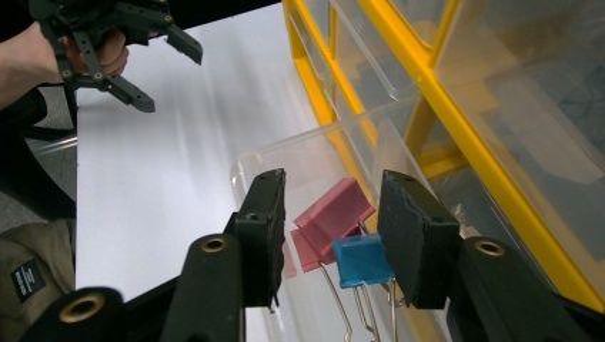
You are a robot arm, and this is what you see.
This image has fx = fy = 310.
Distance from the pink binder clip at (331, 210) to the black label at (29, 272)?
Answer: about 0.430m
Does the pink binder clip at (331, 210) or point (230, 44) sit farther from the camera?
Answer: point (230, 44)
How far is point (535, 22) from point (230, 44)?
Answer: about 0.458m
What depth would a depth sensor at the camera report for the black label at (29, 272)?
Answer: about 0.386m
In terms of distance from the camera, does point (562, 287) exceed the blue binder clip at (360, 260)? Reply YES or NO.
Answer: NO
